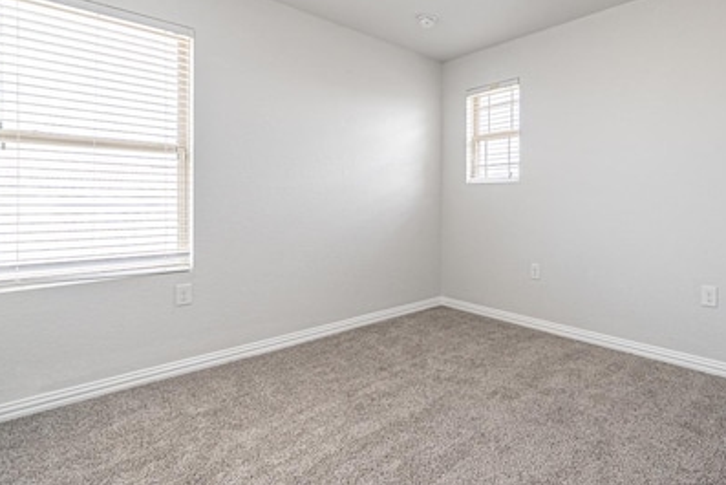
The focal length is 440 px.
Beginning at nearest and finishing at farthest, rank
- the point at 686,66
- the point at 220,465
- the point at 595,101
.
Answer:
the point at 220,465, the point at 686,66, the point at 595,101

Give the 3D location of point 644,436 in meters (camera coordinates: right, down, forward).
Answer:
(1.23, 0.84, 1.81)

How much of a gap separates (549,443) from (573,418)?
276 millimetres

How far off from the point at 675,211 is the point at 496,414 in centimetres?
170

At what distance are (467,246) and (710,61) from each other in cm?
238

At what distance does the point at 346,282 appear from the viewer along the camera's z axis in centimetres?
367

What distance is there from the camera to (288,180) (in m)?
3.29

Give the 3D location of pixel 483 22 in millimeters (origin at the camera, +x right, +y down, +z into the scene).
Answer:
(941, -1691, 3109)

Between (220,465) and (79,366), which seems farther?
(79,366)

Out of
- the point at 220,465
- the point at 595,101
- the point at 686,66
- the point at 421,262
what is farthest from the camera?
the point at 421,262

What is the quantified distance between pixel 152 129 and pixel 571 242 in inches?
113

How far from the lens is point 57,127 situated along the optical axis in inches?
99.3

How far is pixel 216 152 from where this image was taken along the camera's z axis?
2989 millimetres

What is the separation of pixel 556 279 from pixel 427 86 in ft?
6.94

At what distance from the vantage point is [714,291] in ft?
7.68

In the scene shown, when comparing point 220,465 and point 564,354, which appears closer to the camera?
point 220,465

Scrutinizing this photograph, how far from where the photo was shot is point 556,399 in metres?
2.23

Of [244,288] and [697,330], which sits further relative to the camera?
[244,288]

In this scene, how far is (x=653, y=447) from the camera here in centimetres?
173

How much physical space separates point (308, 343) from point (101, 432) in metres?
1.34

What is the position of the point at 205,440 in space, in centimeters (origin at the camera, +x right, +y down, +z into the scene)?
(-63, 83, 218)

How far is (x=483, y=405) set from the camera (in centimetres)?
225

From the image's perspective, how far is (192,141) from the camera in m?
2.91
